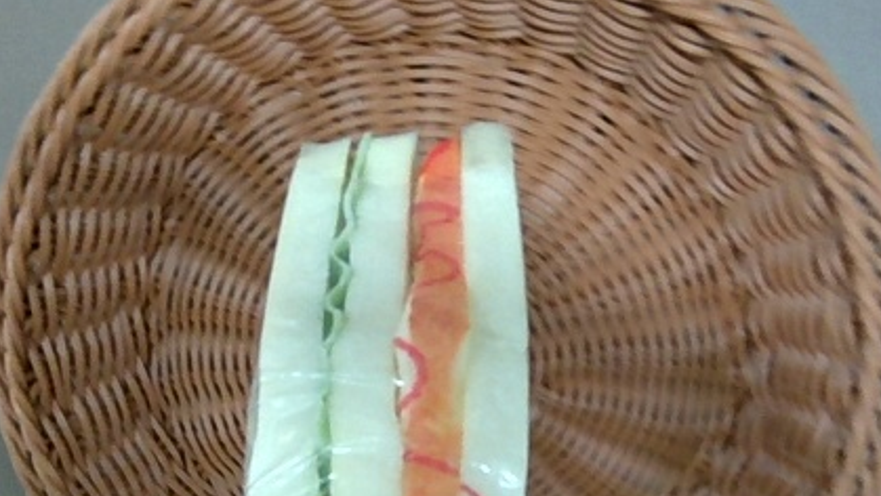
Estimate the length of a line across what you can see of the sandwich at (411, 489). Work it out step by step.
Actual span ≈ 4.8 cm
Edge pixels: (247, 489), (526, 489)
Apparent span = 526 - 247 = 279 px
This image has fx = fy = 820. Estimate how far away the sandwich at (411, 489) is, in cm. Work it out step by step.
Depth = focal length · actual span / apparent span = 820 · 4.8 / 279 = 14.1 cm
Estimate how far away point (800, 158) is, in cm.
23.0
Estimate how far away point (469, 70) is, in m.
0.27
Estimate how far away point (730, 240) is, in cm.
27.5
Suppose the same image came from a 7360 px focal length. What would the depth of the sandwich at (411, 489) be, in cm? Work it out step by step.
Depth = focal length · actual span / apparent span = 7360 · 4.8 / 279 = 126.6 cm
